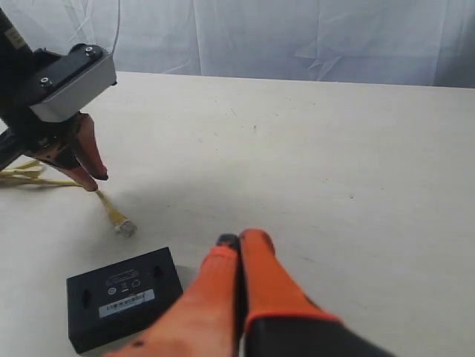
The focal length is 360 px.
What is the depth value of the box? Roughly is fine. Reply in plain English. It's roughly 28 cm from the lens.
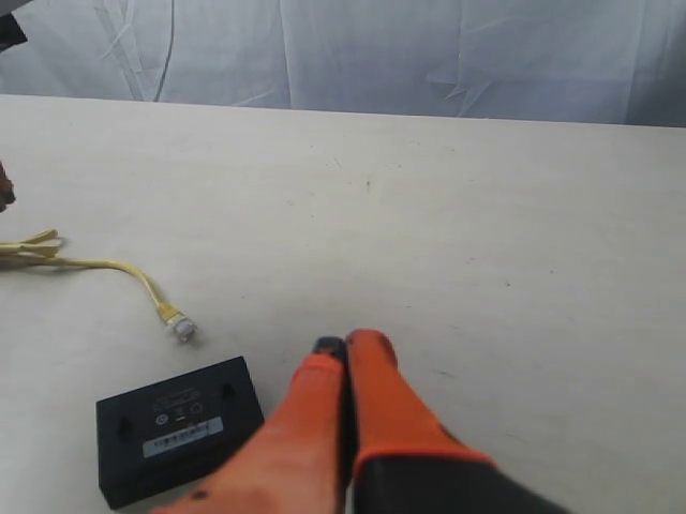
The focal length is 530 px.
What is the depth value of the box? Roughly is fine. Reply in plain English. It's roughly 28 cm from the lens.
